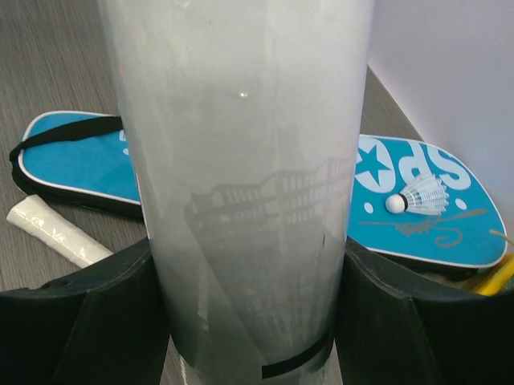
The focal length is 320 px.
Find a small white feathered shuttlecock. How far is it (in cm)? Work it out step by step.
Location: (423, 196)
Opposite edges: (394, 194), (447, 194)
Span in pixels = 447 - 394 = 53 px
Real span ~ 7.0 cm
Depth = focal length * real span / span in pixels = 320 * 7.0 / 53 = 42.3 cm
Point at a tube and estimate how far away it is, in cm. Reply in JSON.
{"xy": [239, 92], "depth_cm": 6.0}
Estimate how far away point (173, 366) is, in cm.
27.4
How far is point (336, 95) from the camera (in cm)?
6.7
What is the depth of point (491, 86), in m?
0.53
